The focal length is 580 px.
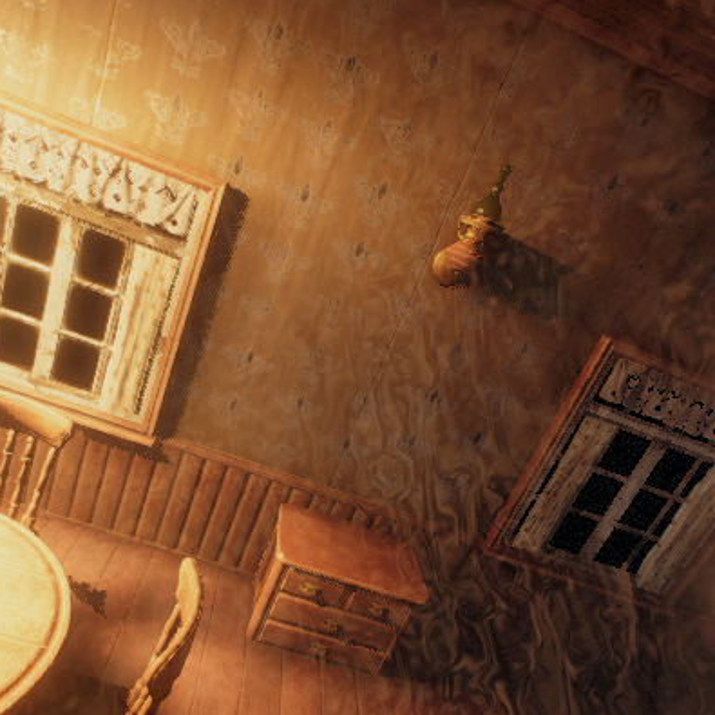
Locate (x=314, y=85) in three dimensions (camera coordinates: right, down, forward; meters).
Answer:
(-0.25, -1.40, 3.31)

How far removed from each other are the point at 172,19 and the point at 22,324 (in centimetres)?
301

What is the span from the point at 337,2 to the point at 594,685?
16.3 ft

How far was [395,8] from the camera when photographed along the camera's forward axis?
10.7 feet

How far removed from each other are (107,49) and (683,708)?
20.1ft

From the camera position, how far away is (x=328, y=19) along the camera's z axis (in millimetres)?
3248

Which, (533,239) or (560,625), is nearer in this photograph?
(533,239)

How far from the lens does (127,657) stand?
2887mm

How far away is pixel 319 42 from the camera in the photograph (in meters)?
3.27

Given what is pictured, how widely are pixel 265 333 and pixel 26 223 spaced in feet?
8.55

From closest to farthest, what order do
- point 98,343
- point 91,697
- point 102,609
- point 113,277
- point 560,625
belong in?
1. point 91,697
2. point 102,609
3. point 98,343
4. point 560,625
5. point 113,277

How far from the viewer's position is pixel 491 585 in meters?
4.20

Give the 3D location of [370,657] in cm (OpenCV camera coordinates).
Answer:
(8, 194, 350)

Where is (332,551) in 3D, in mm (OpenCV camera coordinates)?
(-163, 1225, 3496)

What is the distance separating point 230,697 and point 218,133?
3099 mm

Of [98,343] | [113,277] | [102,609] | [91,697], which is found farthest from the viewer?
[113,277]

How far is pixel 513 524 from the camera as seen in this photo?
160 inches

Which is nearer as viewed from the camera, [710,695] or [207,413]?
[207,413]

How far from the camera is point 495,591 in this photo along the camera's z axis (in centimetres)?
421

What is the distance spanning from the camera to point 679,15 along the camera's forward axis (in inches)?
128

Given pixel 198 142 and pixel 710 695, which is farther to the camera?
pixel 710 695

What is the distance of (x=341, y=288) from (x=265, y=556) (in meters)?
1.88

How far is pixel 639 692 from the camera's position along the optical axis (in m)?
4.60
